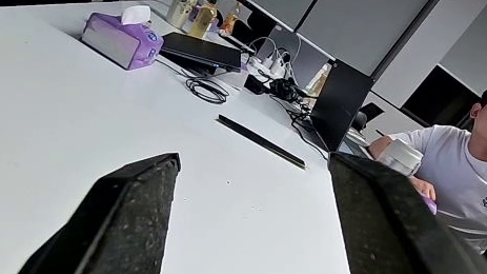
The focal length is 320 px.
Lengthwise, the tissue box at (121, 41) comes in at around 13.1 centimetres.
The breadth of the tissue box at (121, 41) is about 9.2 centimetres.
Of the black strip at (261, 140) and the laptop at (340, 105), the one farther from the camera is the laptop.
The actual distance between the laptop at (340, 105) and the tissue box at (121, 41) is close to 64.1 centimetres.
